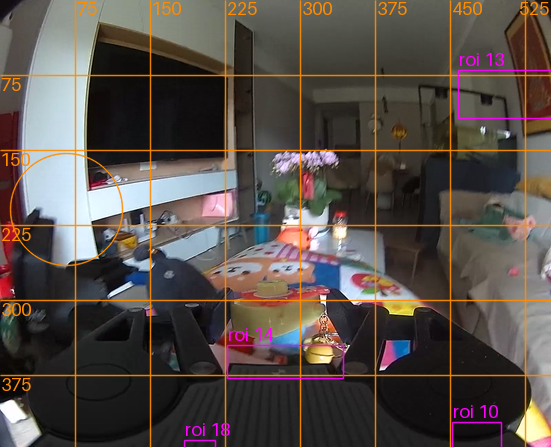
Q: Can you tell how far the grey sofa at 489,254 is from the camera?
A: 0.93 metres
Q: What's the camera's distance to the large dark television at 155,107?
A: 1.75 metres
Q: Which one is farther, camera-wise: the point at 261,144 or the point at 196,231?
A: the point at 261,144
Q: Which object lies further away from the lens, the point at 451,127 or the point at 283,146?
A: the point at 283,146
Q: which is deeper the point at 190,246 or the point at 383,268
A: the point at 190,246
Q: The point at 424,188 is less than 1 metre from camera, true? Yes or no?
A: no
